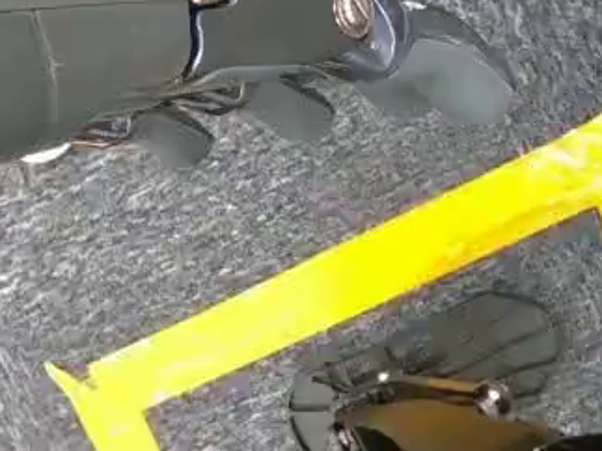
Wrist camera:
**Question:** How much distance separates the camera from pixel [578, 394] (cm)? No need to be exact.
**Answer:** 67 cm

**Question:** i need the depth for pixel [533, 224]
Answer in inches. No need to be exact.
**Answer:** 26 in

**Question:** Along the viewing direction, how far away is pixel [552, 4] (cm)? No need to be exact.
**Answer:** 65 cm

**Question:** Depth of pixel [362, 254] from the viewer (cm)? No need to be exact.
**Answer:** 70 cm

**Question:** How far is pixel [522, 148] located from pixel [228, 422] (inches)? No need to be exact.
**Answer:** 14 in

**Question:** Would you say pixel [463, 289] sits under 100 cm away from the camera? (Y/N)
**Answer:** Y

